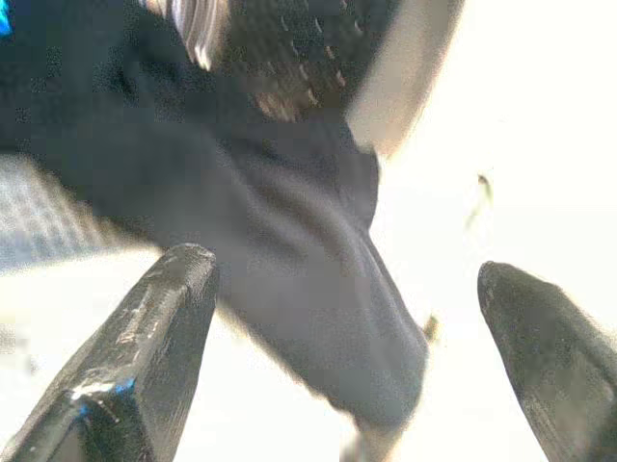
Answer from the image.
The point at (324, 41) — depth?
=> The camera is separated from the point at (324, 41) by 0.403 m.
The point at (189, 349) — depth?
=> The camera is separated from the point at (189, 349) by 0.075 m.
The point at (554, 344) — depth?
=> The camera is separated from the point at (554, 344) by 0.071 m.
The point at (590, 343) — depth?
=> The camera is separated from the point at (590, 343) by 0.064 m.
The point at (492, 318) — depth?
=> The camera is separated from the point at (492, 318) by 0.095 m.
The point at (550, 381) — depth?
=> The camera is separated from the point at (550, 381) by 0.072 m.
